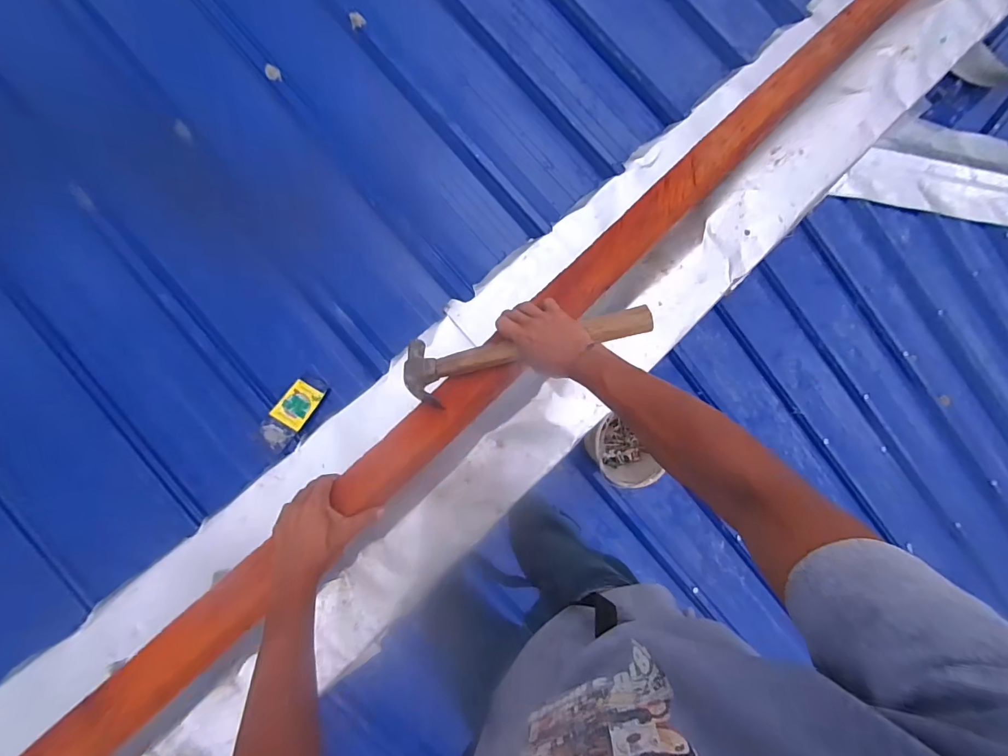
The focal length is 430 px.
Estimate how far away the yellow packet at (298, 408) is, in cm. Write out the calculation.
Opposite edges: (316, 375), (270, 448)
Physical size parallel to the image plane ≈ 18.3 cm
Size in pixels = √((316 - 270)² + (448 - 375)²) = 86 px
Distance = focal length × physical size / size in pixels = 430 × 18.3 / 86 = 91.5 cm
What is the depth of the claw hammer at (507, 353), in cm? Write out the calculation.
Opposite edges: (403, 366), (653, 328)
Physical size parallel to the image plane ≈ 34.8 cm
Size in pixels = √((653 - 403)² + (366 - 328)²) = 253 px
Distance = focal length × physical size / size in pixels = 430 × 34.8 / 253 = 59.1 cm
